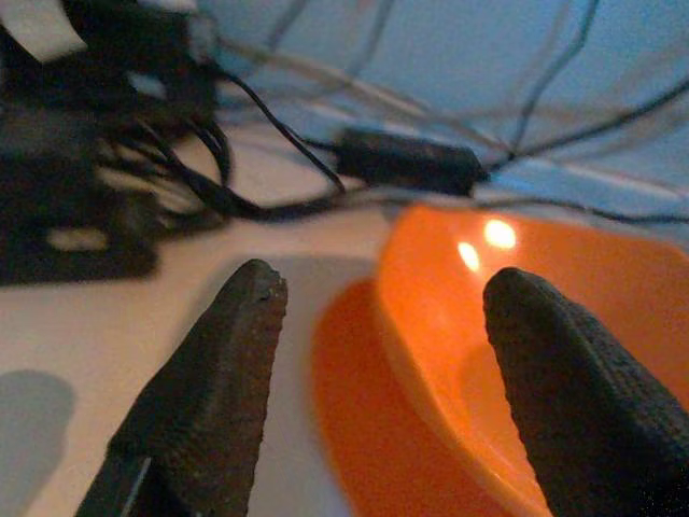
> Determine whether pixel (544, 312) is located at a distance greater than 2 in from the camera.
Yes.
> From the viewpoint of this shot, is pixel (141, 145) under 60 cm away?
Yes.
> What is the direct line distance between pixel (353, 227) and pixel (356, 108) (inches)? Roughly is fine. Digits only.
6
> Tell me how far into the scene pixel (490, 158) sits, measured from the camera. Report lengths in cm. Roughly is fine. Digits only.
41
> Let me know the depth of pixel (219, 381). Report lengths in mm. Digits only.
64
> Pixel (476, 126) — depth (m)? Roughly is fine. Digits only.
0.40
